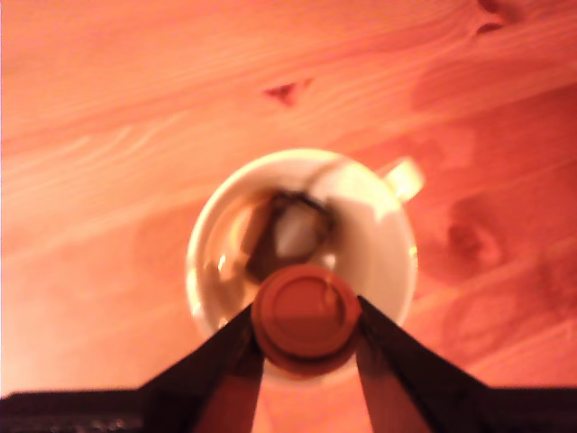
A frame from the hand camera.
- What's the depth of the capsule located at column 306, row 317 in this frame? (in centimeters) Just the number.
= 10.5
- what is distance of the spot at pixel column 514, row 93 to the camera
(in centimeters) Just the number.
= 25.8
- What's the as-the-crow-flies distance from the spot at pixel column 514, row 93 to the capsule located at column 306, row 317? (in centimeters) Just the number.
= 23.0
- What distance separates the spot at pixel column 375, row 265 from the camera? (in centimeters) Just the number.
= 16.7
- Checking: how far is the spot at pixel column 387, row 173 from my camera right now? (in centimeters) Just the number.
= 16.4
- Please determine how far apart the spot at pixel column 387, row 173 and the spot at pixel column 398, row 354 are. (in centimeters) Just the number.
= 9.1
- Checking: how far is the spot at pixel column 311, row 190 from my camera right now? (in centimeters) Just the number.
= 18.1
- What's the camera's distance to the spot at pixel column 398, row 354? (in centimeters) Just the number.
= 8.9
